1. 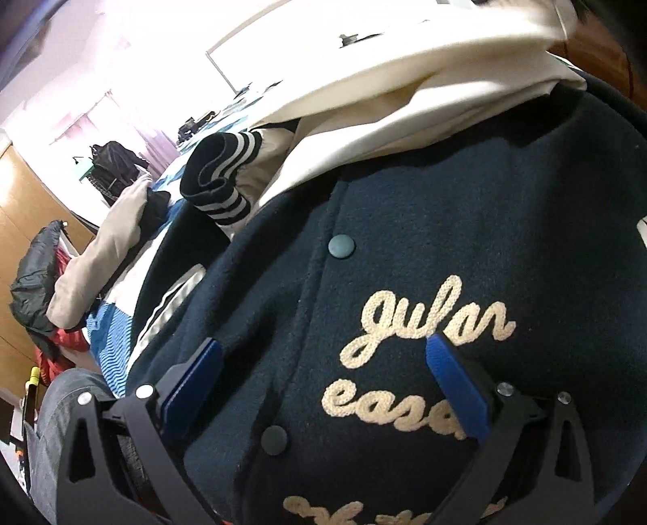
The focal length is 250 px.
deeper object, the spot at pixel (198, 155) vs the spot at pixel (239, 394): The spot at pixel (198, 155)
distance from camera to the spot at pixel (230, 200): 19.2 centimeters
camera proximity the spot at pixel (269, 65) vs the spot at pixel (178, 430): The spot at pixel (178, 430)
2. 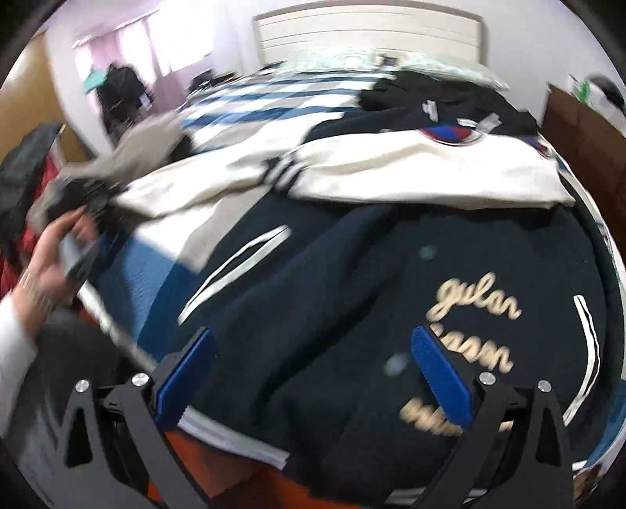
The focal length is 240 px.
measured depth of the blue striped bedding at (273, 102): 74.7 centimeters
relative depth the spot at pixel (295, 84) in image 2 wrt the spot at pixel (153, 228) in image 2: 67.2 centimeters
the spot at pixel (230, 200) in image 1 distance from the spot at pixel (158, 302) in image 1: 11.9 centimeters
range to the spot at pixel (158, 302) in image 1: 19.7 centimeters
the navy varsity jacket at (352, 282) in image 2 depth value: 19.1 centimeters
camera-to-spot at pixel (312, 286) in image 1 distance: 12.3 centimeters
